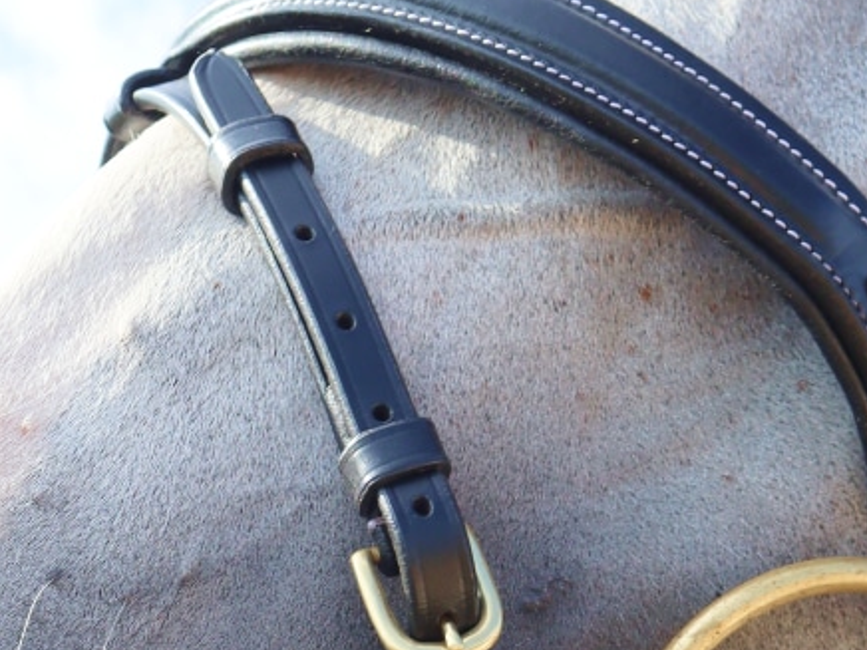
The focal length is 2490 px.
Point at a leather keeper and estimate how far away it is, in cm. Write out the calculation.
Position in the image: (390, 458)
Edge pixels: (345, 484), (436, 434)
Span in pixels = √((436 − 345)² + (484 − 434)²) = 104 px
Real span ≈ 1.7 cm
Depth = focal length × real span ÷ span in pixels = 2490 × 1.7 ÷ 104 = 40.7 cm
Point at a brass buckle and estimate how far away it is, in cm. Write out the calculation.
Position in the image: (452, 635)
Edge pixels: (360, 599), (500, 633)
Span in pixels = √((500 − 360)² + (633 − 599)²) = 144 px
Real span ≈ 2.3 cm
Depth = focal length × real span ÷ span in pixels = 2490 × 2.3 ÷ 144 = 39.8 cm
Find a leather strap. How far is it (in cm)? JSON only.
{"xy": [426, 571], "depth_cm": 39.9}
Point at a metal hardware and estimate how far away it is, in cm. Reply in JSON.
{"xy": [716, 637], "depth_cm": 41.2}
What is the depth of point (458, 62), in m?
0.437
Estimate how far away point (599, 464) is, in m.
0.425
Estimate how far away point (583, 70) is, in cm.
42.9
